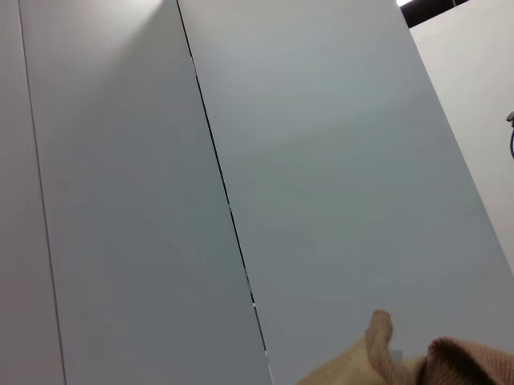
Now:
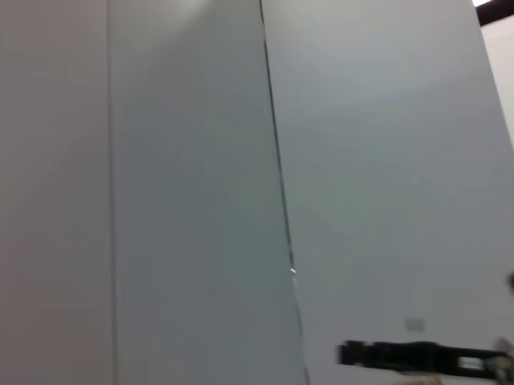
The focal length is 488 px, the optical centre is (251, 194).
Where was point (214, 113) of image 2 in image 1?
[141, 133]
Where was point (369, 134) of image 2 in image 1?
[307, 142]
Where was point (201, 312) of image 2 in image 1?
[154, 369]
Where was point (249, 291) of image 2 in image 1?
[202, 331]
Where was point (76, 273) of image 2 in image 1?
[0, 362]
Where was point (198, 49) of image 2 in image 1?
[115, 62]
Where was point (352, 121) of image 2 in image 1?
[287, 130]
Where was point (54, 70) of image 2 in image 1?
out of view
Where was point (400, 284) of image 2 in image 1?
[356, 297]
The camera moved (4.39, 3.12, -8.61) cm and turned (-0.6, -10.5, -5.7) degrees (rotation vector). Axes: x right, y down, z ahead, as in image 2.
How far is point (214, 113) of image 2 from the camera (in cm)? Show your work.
Same point in image 1: (141, 133)
Lens distortion: small
Without the rotation = (141, 133) rotated by (0.6, 10.5, 5.7) degrees = (239, 123)
Disparity in x = 239 - 214 = 25 px
Pixels from centre = 239 - 251 = -12 px
Depth = (focal length * move right - pixels from centre * move ahead) / disparity = (488 * 4.39 - (-12) * (-8.61)) / 25 = (2142.32 - 103.32) / 25 = 2039 / 25 = 81.6 cm
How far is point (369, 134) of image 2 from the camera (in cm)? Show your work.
Same point in image 1: (307, 142)
Lens distortion: small
Without the rotation = (307, 142) rotated by (0.6, 10.5, 5.7) degrees = (406, 145)
Disparity in x = 406 - 369 = 37 px
Pixels from centre = 406 - 251 = 155 px
Depth = (focal length * move right - pixels from centre * move ahead) / disparity = (488 * 4.39 - 155 * (-8.61)) / 37 = (2142.32 - (-1334.55)) / 37 = 3476.87 / 37 = 94.0 cm
